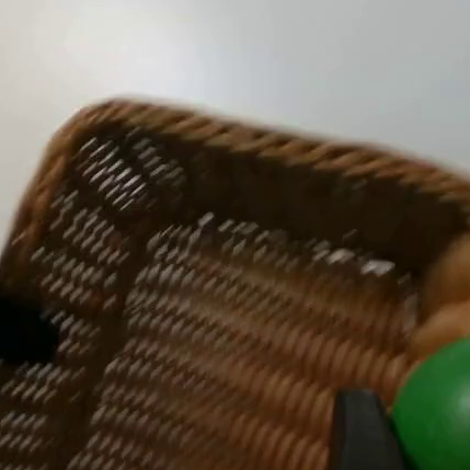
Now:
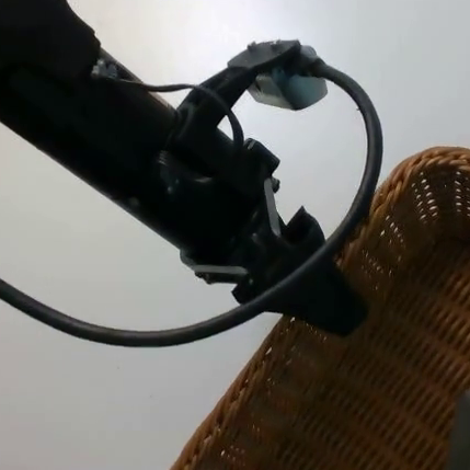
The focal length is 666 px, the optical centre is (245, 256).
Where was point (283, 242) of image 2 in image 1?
moved
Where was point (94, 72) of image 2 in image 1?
moved
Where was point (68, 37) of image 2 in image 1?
moved
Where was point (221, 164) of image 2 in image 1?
moved
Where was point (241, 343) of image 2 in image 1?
hidden
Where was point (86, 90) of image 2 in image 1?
moved
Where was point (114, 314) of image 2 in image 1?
out of view
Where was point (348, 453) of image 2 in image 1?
out of view
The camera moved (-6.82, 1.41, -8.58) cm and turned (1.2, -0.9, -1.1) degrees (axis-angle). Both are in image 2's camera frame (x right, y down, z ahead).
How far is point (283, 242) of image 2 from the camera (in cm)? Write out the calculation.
Same point in image 1: it moved, so can't triangulate
Estimated depth ≈ 30.6 cm
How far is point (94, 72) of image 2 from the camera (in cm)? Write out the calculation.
Same point in image 1: it moved, so can't triangulate
Estimated depth ≈ 28.4 cm
